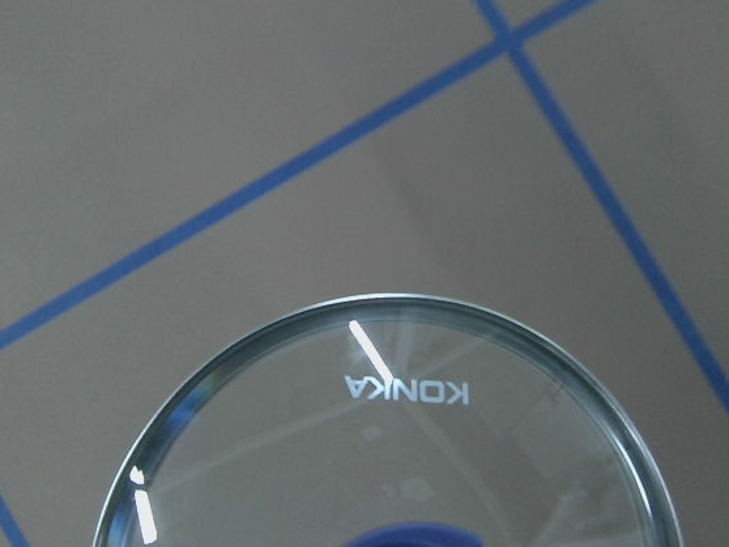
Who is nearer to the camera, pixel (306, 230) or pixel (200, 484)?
Pixel (200, 484)
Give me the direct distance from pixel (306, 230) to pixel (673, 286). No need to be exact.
21 cm
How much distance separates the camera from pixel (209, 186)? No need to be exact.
36 cm
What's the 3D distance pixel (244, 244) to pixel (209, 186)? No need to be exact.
4 cm
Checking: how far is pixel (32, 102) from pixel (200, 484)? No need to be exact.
28 cm
